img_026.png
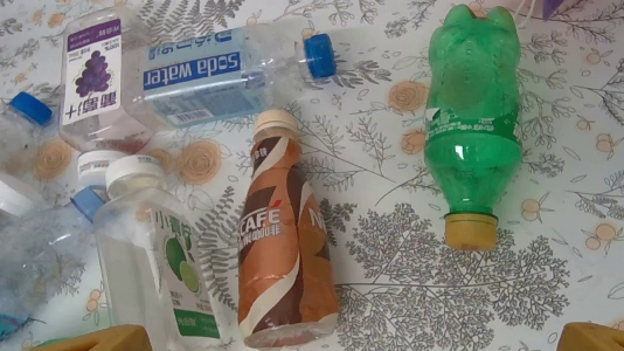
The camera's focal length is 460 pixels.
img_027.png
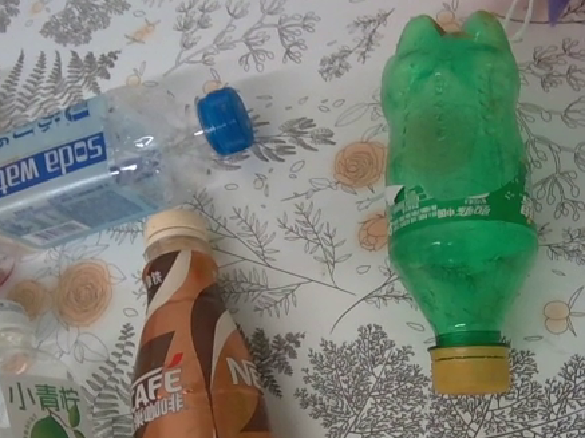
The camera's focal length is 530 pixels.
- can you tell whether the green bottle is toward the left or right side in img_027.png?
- right
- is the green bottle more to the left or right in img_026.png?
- right
